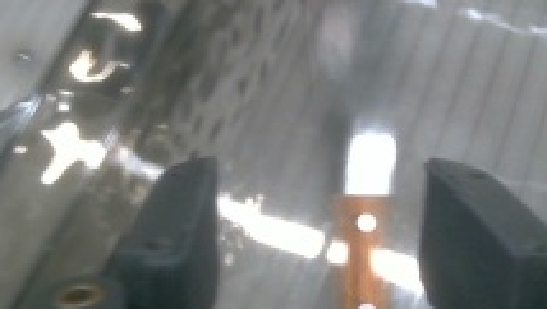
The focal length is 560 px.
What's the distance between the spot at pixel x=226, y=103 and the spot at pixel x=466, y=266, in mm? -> Estimated: 120 mm.
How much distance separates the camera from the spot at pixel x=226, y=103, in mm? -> 188 mm or so.
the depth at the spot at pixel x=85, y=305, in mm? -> Maybe 67 mm.
